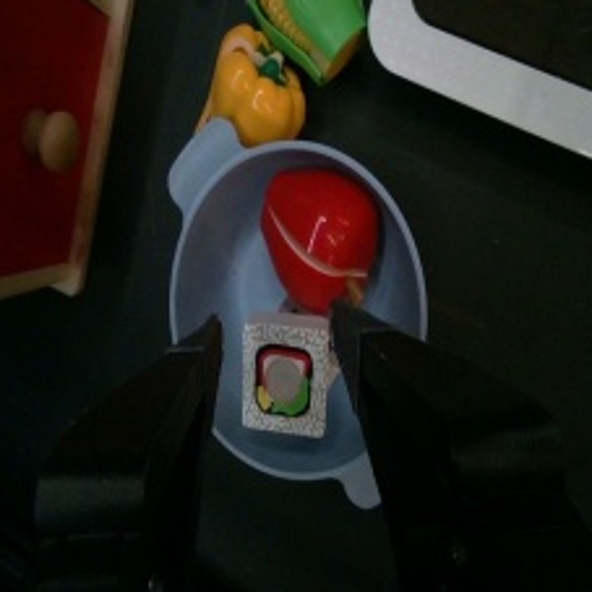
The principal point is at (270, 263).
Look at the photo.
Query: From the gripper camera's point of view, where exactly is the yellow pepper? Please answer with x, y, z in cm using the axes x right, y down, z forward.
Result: (-0.8, -6.6, 20.9)
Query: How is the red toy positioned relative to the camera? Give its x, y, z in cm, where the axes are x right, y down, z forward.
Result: (2.8, -1.4, 19.0)
